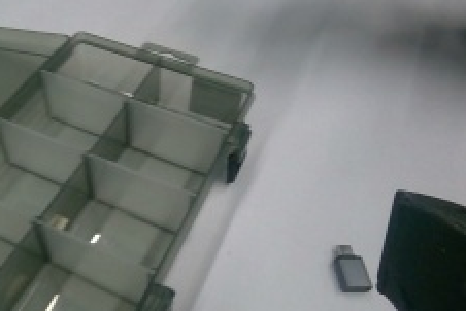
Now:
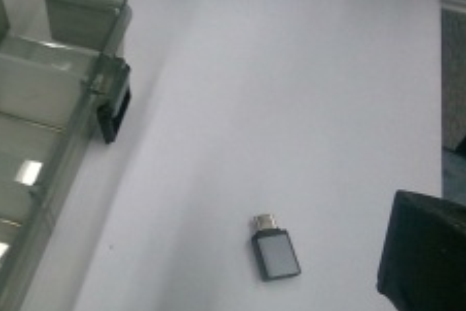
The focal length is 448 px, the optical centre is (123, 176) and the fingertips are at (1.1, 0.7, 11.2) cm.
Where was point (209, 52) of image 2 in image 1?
[304, 131]
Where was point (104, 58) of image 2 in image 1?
[236, 122]
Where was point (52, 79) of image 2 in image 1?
[202, 131]
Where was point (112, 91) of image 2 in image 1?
[240, 145]
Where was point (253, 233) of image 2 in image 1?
[335, 257]
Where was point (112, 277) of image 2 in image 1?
[229, 272]
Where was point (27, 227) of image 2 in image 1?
[184, 220]
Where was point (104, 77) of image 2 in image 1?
[236, 134]
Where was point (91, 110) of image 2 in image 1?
[225, 155]
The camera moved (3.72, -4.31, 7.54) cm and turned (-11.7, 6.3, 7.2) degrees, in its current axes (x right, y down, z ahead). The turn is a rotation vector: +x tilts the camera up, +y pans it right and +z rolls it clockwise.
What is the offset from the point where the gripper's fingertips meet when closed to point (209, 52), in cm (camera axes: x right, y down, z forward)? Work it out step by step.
Same point in image 1: (304, 131)
Lens distortion: small
Without the rotation = (304, 131) rotated by (11.7, -6.3, -7.2) degrees = (243, 19)
Shift in x = 243 - 209 = 34 px
Pixels from centre = 243 - 123 = 120 px
Depth = (focal length * move right - pixels from centre * move ahead) / shift = (448 * 3.72 - 120 * 7.54) / 34 = (1666.56 - 904.8) / 34 = 761.76 / 34 = 22.4 cm
Right of the camera = (x - centre x) * depth / focal length = (209 - 123) * 22.4 / 448 = 4.3 cm
Down from the camera = (y - centre y) * depth / focal length = (52 - 176) * 22.4 / 448 = -6.2 cm
From the fingertips = (right, down, depth) - fingertips = (4.3, -6.2, 22.4) - (1.1, 0.7, 11.2) = (3.2, -6.9, 11.2) cm
If I closed now, would that point be between the fingertips? no
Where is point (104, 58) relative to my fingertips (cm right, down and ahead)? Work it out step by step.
Same point in image 1: (236, 122)
Lens distortion: small
Without the rotation = (236, 122) rotated by (11.7, -6.3, -7.2) degrees = (175, 16)
Shift in x = 175 - 104 = 71 px
Pixels from centre = 175 - 123 = 52 px
Depth = (focal length * move right - pixels from centre * move ahead) / shift = (448 * 3.72 - 52 * 7.54) / 71 = (1666.56 - 392.08) / 71 = 1274.48 / 71 = 18.0 cm
Right of the camera = (x - centre x) * depth / focal length = (104 - 123) * 18.0 / 448 = -0.8 cm
Down from the camera = (y - centre y) * depth / focal length = (58 - 176) * 18.0 / 448 = -4.7 cm
From the fingertips = (right, down, depth) - fingertips = (-0.8, -4.7, 18.0) - (1.1, 0.7, 11.2) = (-1.9, -5.4, 6.8) cm
If I closed now, would that point be between the fingertips? no
